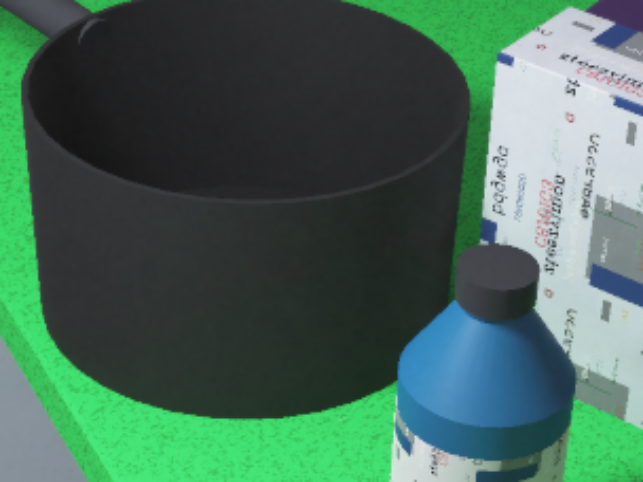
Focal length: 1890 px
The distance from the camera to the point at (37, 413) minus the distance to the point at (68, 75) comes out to seven hundred seventy millimetres.
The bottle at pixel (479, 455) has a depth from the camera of six hundred seventy-eight millimetres.
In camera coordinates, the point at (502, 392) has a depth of six hundred seventy-one millimetres.
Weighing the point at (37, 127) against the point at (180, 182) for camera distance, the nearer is the point at (37, 127).
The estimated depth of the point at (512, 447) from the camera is six hundred seventy-seven millimetres.
